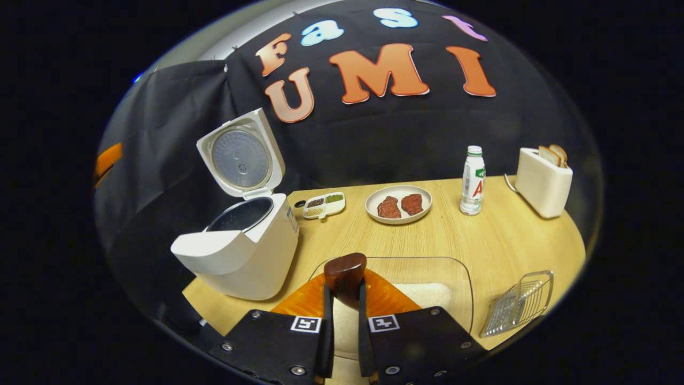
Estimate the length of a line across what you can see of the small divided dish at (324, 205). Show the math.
Real size ≈ 17.0 cm
Opposite edges: (303, 211), (345, 201)
Size in the image = √((345 − 303)² + (211 − 201)²) = 43 px
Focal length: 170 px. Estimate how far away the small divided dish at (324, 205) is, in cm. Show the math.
Depth = focal length × real size / size in the image = 170 × 17.0 / 43 = 67.2 cm
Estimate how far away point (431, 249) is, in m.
0.315
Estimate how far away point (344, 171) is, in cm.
87.1
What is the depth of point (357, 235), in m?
0.443
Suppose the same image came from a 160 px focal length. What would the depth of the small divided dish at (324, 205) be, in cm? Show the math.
Depth = focal length × real size / size in the image = 160 × 17.0 / 43 = 63.3 cm
